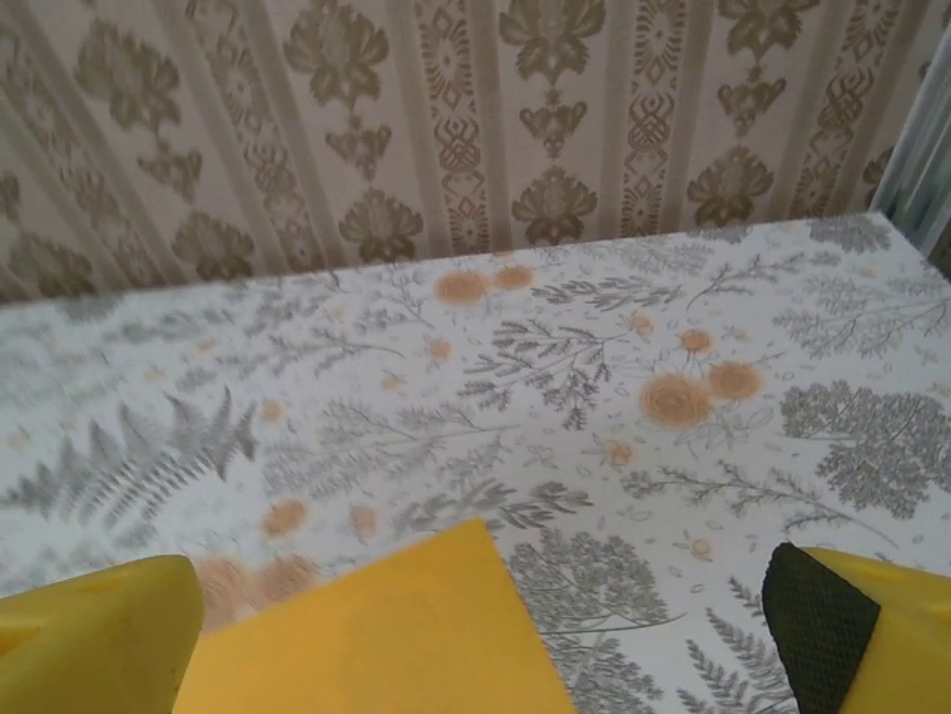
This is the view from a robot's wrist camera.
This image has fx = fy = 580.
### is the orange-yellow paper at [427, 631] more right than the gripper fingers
no

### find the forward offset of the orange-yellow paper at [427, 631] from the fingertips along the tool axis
About 12.3 cm along the axis.

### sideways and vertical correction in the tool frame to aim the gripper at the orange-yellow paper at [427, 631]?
The gripper should go 2.5 cm to the left and 16.1 cm down.

